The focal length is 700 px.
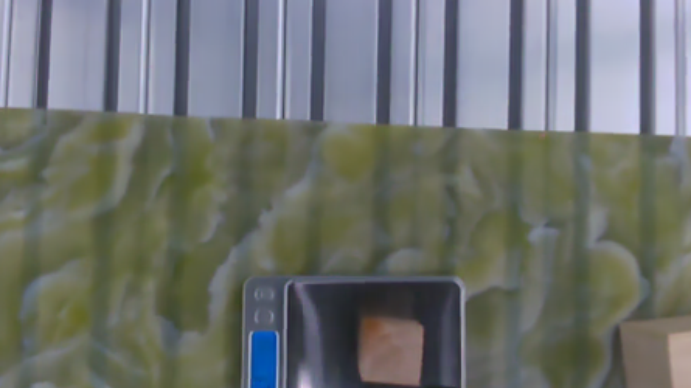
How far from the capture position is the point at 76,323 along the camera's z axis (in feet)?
1.325

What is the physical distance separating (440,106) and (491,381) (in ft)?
0.546

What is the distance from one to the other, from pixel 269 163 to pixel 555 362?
0.206 m

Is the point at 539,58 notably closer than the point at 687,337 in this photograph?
No

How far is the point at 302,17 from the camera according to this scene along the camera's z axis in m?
0.427

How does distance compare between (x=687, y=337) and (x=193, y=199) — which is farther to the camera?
(x=193, y=199)

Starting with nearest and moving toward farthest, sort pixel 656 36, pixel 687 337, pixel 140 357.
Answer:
1. pixel 687 337
2. pixel 140 357
3. pixel 656 36

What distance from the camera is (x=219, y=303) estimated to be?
408mm

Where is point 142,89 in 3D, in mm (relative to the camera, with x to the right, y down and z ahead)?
(-120, -62, 419)

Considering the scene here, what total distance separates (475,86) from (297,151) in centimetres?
11.5

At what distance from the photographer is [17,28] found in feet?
1.380

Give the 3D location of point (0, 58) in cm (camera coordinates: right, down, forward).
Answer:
(-20.1, -7.9, 41.8)

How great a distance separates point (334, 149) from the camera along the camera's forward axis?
16.45 inches

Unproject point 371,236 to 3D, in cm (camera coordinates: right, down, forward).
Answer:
(1.6, 2.5, 41.4)

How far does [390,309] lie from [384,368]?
4.3cm

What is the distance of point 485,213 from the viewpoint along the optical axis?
418 mm

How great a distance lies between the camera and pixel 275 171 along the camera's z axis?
416 mm

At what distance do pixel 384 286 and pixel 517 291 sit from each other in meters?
0.082

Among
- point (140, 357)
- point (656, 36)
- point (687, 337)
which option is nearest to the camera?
point (687, 337)

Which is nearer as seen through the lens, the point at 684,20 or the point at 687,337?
the point at 687,337

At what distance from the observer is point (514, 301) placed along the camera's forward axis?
1.356ft

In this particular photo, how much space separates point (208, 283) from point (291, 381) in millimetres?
74

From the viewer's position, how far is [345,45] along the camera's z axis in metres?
0.426
